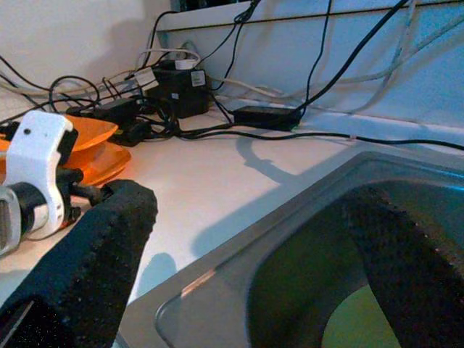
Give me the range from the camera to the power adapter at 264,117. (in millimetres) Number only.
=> 558
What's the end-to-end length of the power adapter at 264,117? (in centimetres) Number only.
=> 14
